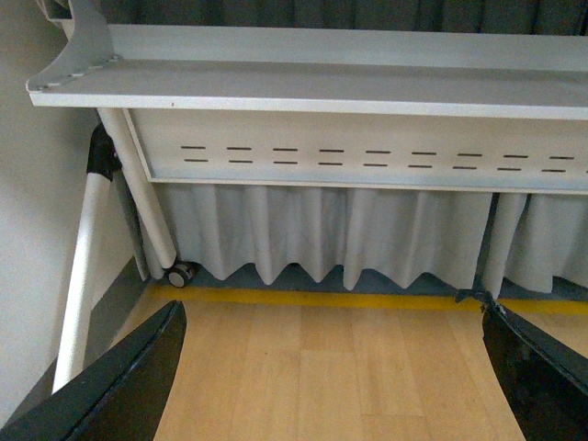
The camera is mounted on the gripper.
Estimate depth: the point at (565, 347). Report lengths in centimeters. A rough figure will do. 8 cm
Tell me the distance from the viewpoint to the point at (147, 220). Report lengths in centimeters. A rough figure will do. 79 cm
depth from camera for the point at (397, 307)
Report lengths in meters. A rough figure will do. 0.88 m
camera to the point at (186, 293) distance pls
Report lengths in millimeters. 905 mm
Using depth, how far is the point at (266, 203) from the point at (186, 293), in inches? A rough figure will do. 12 in
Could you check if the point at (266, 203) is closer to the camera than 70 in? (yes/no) yes
